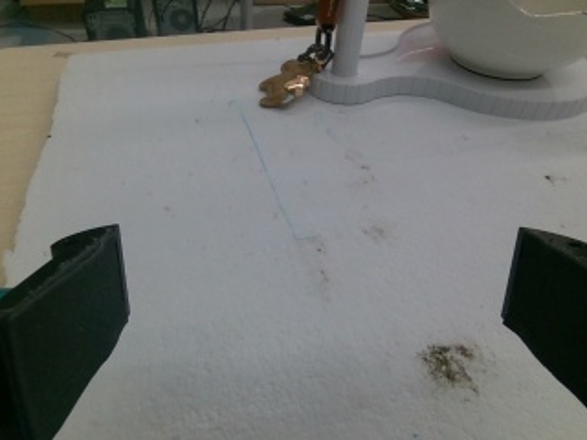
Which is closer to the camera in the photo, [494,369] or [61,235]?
[494,369]

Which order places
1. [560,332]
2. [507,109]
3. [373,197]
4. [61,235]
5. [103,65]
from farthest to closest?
[103,65] > [507,109] > [373,197] > [61,235] > [560,332]

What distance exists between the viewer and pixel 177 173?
236 mm

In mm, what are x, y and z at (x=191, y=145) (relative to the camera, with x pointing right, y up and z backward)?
(-67, 48, -257)

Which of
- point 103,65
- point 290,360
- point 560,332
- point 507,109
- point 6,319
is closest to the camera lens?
point 6,319

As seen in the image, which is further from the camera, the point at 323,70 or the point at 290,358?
the point at 323,70

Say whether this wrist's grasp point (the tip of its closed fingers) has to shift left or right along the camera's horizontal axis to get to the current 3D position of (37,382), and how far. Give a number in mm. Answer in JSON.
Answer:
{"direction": "left", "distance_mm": 43}

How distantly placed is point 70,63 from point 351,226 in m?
0.288

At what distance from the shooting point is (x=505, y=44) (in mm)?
283

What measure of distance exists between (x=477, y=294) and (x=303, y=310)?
82 mm

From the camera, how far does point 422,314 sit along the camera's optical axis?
0.178 meters

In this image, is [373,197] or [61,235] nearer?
[61,235]

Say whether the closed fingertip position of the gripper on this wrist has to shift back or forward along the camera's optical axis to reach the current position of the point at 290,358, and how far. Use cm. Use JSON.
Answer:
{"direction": "forward", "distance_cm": 4.5}

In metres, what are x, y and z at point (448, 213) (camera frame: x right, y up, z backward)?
(0.086, 0.004, -0.225)

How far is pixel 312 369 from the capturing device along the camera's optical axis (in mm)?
157

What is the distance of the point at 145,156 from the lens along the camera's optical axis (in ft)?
0.807

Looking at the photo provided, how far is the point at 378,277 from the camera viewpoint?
190 mm

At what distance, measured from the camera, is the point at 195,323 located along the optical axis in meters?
0.167

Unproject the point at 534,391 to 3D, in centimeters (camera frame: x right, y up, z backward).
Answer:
(9.3, -6.6, -15.7)

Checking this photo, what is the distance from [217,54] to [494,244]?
0.280 metres

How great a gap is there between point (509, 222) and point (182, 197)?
0.594 ft

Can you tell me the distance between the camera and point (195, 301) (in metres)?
0.175

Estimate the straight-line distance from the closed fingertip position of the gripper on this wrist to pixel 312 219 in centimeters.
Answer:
10.2

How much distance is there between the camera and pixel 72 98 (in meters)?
0.292

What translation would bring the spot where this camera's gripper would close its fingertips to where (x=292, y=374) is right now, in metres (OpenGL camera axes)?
(-0.005, -0.053, -0.041)

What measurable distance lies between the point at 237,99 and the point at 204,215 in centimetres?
12.6

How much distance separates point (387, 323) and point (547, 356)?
0.093m
